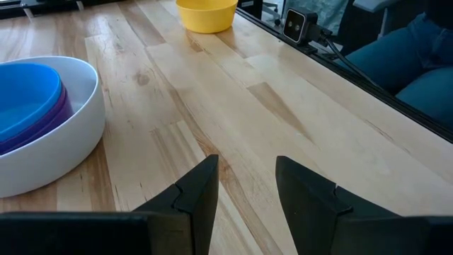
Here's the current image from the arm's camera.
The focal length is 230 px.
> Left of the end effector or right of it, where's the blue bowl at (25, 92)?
left
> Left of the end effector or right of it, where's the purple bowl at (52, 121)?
left
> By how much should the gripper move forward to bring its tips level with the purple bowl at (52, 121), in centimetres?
approx. 8.9 cm
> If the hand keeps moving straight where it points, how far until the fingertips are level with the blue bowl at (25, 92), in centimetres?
approx. 15.1 cm
